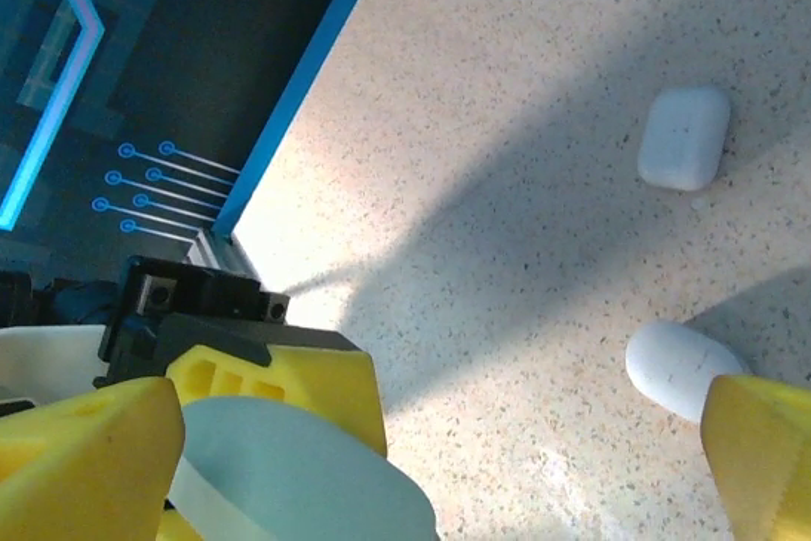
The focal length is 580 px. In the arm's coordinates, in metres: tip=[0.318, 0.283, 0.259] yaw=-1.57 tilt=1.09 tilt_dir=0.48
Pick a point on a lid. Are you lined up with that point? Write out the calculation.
Lid: pixel (306, 482)
Going straight down, the gripper lands at: (803, 442)
Error right in the image ≈ -0.027 m
Error up in the image ≈ -0.011 m
Image right, in the arm's axes = (cos(yaw), sin(yaw)) = (cos(-1.57), sin(-1.57)) = (0.001, -1.000)
Image up, in the arm's axes = (-sin(yaw), cos(yaw)) = (1.000, 0.001)
Move = error right * image right + error up * image up = -0.027 * (0.001, -1.000) + (-0.011) * (1.000, 0.001) = (-0.011, 0.027) m
Goal = tip + move = (0.318, 0.283) + (-0.011, 0.027) = (0.307, 0.310) m
Length of the move = sqrt((-0.011)^2 + 0.027^2) = 0.029 m
Lined up (within 0.02 m)? 0.029 >= 0.02, so no
